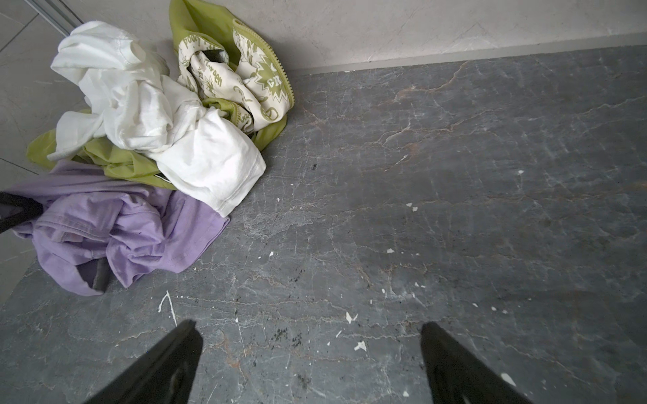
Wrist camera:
[request] If I poke the white cloth at (149, 114) on its left side, will it slide toward the centre of the photo?
[reply] yes
[request] Would tapping the olive-green cloth at (124, 164) from the right move it closer to the middle of the image?
[reply] no
[request] To tow the olive-green cloth at (124, 164) further from the centre of the photo, which side of it should the rope be tied to, right or left?
[reply] left
